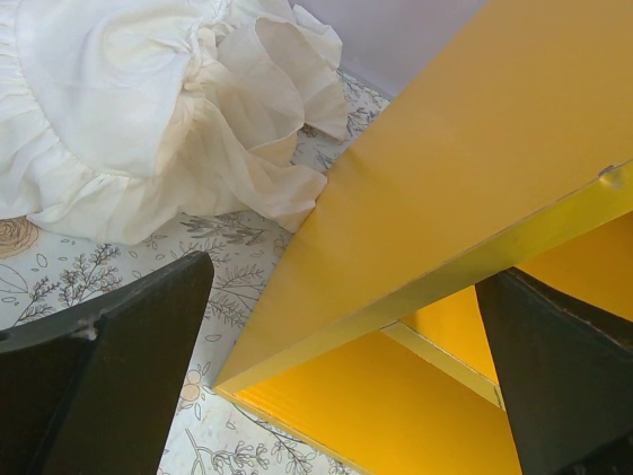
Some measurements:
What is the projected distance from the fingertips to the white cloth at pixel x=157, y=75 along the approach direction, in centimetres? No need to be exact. Measured along the approach axis, the fingertips are short of the white cloth at pixel x=157, y=75 by 16 centimetres.
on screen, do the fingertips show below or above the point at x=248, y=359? The fingertips appear above the point at x=248, y=359 in the shot.
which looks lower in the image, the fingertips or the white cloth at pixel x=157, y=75 In the image, the fingertips appear lower than the white cloth at pixel x=157, y=75.
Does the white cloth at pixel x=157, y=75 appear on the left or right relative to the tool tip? The side of the gripper that the white cloth at pixel x=157, y=75 is on is the left.
